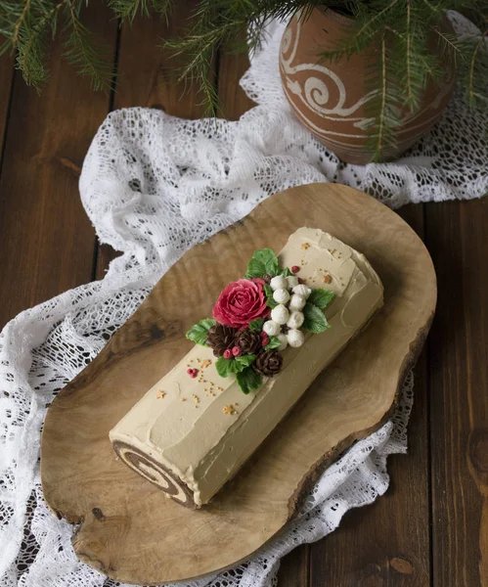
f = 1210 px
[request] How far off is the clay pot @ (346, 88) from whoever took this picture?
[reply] 108.7 cm
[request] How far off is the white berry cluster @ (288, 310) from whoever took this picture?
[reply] 103.4 cm
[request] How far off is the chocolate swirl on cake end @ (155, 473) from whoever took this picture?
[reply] 102.0 cm
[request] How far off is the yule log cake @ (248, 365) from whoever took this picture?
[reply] 101.8 cm
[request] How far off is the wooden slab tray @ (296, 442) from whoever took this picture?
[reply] 105.9 cm
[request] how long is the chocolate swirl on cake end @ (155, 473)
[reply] 8.7 cm
